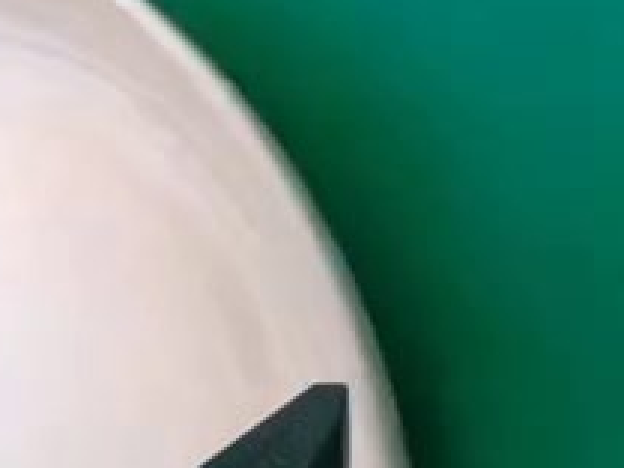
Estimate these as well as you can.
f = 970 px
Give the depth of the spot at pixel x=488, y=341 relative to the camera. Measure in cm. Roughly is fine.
13 centimetres
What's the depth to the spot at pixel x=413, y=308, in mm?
140 millimetres
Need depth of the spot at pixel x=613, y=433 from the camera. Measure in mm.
124 millimetres
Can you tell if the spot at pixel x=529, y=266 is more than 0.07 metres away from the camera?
yes
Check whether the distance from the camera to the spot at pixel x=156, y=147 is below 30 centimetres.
yes
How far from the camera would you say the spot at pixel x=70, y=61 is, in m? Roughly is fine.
0.16 metres
